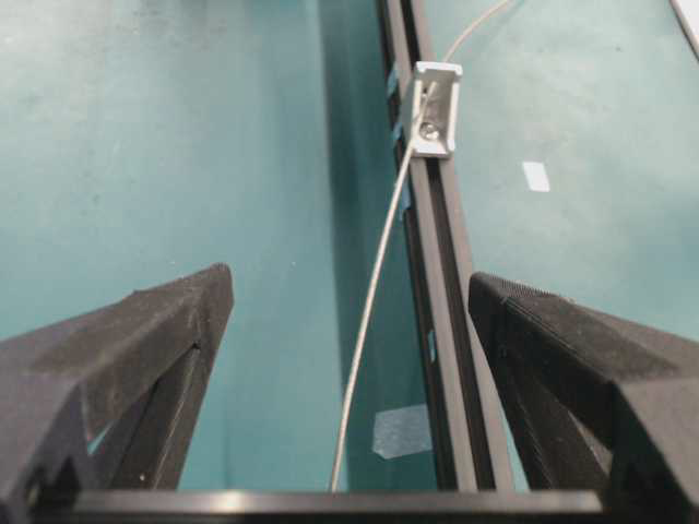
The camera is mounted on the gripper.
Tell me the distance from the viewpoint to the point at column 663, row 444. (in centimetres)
8.9
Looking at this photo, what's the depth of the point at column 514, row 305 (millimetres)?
136
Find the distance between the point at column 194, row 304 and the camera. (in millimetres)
133
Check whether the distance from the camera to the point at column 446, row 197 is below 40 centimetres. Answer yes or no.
Yes.
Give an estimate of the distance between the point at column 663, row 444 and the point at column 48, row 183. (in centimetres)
26.7
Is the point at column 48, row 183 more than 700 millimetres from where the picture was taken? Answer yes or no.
No.
